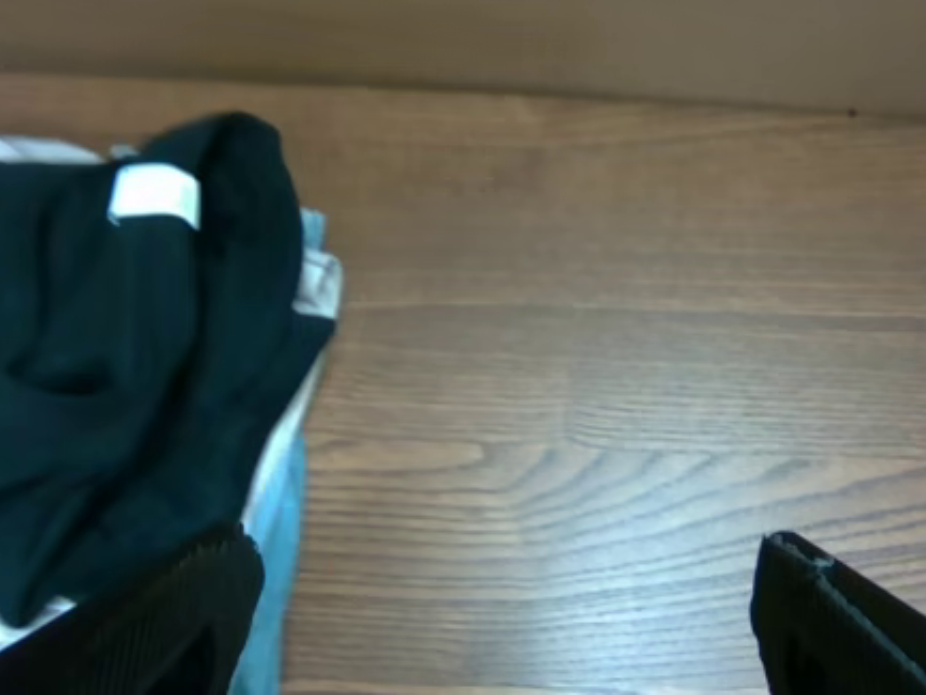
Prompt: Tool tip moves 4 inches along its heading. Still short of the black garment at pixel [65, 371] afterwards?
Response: Yes.

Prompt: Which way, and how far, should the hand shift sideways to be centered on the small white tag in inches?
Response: 5.8 to the left

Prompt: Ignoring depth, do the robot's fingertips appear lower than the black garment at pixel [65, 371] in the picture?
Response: Yes.

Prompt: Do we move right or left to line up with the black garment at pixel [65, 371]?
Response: left

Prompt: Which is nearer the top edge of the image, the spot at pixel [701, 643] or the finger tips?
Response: The finger tips.

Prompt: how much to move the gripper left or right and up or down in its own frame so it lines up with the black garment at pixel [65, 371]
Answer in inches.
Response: 6.0 to the left, 2.0 down

